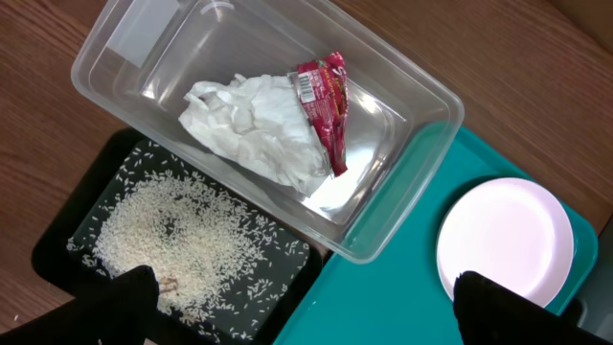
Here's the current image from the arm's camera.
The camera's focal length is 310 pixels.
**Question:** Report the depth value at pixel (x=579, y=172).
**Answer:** Roughly 42.3 cm.

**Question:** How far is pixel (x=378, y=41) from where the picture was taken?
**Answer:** About 28.5 cm.

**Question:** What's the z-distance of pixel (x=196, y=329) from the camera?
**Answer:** About 38.1 cm.

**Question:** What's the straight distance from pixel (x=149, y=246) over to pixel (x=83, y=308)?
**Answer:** ~33.9 cm

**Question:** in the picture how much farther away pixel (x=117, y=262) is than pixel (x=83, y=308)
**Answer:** Approximately 30.1 cm.

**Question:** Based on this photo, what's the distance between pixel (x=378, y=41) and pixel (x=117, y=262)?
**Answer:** Around 37.8 cm, point to point.

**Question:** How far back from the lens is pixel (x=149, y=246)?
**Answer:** 36.9 cm.

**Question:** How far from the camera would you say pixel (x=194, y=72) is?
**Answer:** Somewhere near 36.6 cm.

